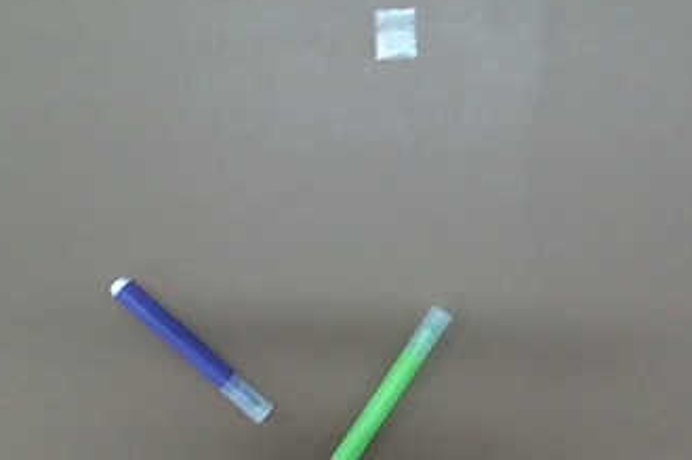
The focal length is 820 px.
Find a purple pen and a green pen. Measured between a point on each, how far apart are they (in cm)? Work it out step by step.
Purple pen: at (125, 293), depth ≈ 53.4 cm
Green pen: at (425, 339), depth ≈ 53.6 cm
Gap across the image ≈ 20.0 cm
Depth gap = 53.6 - 53.4 = 0.2 cm
Straight-line distance = √(gap across the image² + depth gap²) = √(20.0² + 0.2²) = 20.0 cm
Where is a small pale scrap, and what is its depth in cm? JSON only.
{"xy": [396, 24], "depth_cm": 50.4}
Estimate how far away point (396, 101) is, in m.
0.514
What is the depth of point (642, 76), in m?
0.507
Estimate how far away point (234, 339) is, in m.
0.546
